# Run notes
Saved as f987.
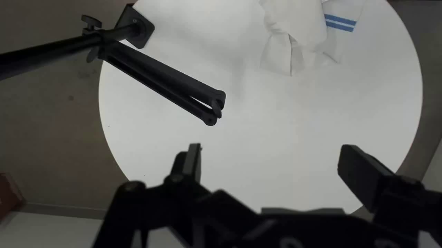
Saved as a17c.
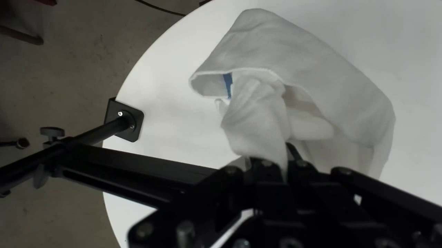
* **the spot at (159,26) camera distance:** 49.6 inches
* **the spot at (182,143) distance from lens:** 22.6 inches
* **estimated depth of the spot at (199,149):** 22.5 inches
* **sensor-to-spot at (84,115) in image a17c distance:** 57.5 inches
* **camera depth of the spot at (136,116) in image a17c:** 22.3 inches
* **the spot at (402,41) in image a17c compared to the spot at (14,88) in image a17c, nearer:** The spot at (402,41) in image a17c
